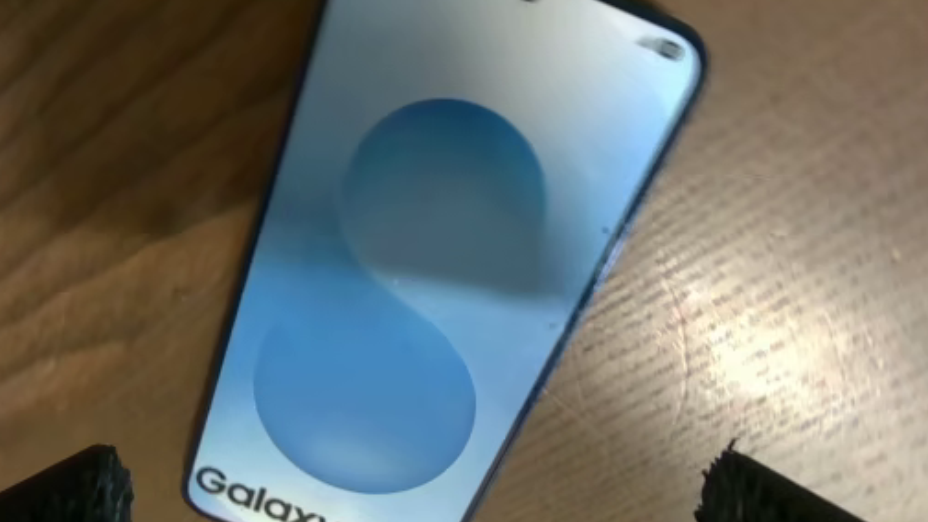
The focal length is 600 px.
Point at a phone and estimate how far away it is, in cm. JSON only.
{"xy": [500, 85], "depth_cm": 11.9}
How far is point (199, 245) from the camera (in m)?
0.15
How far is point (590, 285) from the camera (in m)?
0.13
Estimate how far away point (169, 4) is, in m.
0.13
